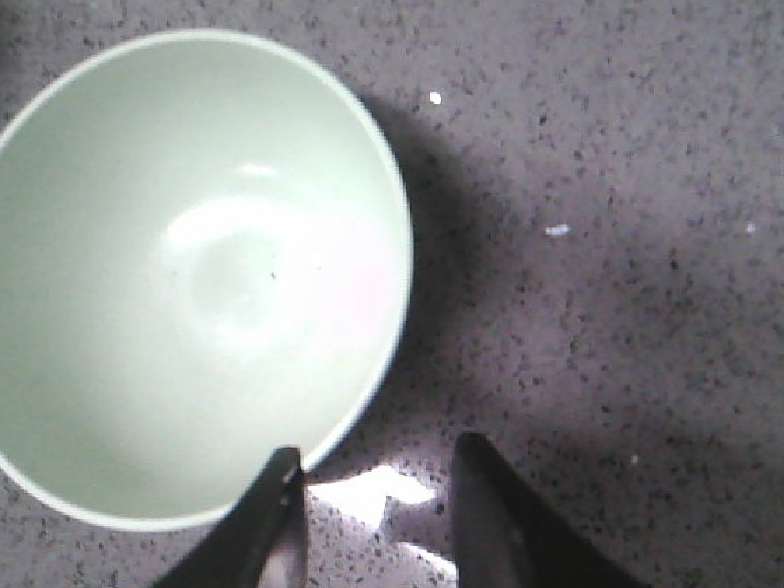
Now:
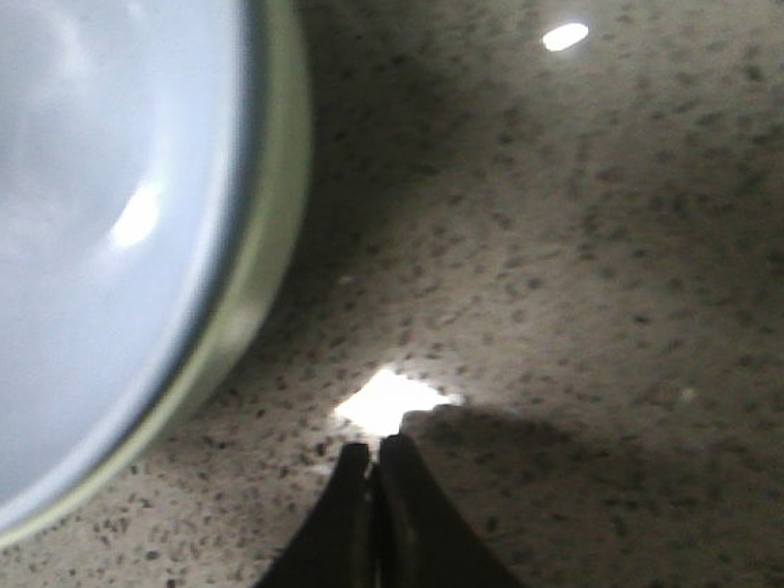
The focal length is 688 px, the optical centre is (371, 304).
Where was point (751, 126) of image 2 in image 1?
[670, 294]
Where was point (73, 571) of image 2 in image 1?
hidden
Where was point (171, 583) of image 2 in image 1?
hidden
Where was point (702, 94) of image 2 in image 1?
[642, 272]
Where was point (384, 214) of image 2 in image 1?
[439, 329]
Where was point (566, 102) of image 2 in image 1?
[559, 269]
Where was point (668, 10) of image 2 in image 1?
[622, 219]
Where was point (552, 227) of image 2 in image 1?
[548, 345]
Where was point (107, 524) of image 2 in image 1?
hidden
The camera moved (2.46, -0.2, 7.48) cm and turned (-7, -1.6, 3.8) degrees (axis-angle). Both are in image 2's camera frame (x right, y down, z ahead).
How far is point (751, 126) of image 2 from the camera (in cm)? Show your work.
In image 1: (670, 294)
Lens distortion: small
Corrected for the turn = (670, 294) rotated by (7, 1.6, -3.8) degrees = (692, 188)
Disparity in y = 188 - 126 = 62 px
Pixels from centre = 188 - 304 = -116 px
Depth = (focal length * move down - pixels from centre * move ahead) / disparity = (688 * (-0.2) - (-116) * 7.48) / 62 = (-137.6 - (-867.68)) / 62 = 730.08 / 62 = 11.8 cm
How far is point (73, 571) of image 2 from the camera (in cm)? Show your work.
In image 1: hidden, so can't triangulate
Estimated depth ≈ 16.0 cm
